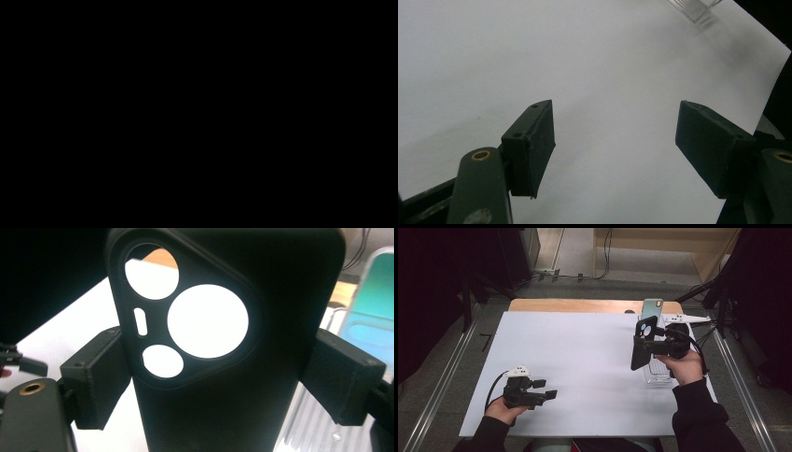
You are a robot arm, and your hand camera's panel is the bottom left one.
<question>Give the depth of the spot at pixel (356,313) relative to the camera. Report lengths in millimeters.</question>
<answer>238 millimeters</answer>
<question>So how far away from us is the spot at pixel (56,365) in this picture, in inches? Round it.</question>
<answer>16 inches</answer>
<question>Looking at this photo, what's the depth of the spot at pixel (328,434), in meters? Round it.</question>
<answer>0.23 meters</answer>
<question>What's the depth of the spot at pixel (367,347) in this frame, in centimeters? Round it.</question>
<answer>26 centimeters</answer>
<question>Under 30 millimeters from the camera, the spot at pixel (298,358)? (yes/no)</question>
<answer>no</answer>
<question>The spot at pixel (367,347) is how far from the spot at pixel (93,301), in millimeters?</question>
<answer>569 millimeters</answer>
